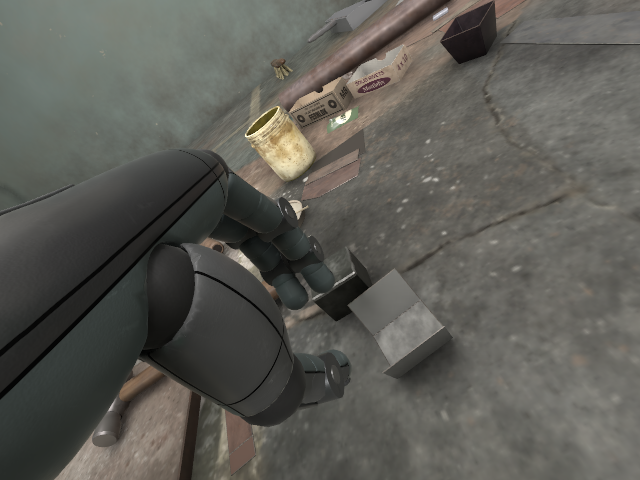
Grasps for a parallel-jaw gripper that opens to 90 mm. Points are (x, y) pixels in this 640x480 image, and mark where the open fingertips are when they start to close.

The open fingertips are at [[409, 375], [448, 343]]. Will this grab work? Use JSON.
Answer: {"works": false, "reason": "too_narrow"}

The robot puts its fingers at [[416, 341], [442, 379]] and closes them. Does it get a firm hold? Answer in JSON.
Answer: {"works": true}

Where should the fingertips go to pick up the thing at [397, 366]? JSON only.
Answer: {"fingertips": [[414, 345], [437, 379]]}

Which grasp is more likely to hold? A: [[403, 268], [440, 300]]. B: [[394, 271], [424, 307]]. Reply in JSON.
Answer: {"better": "B", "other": "slips"}

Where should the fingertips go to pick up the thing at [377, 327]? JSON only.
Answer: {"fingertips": [[359, 329], [414, 280]]}

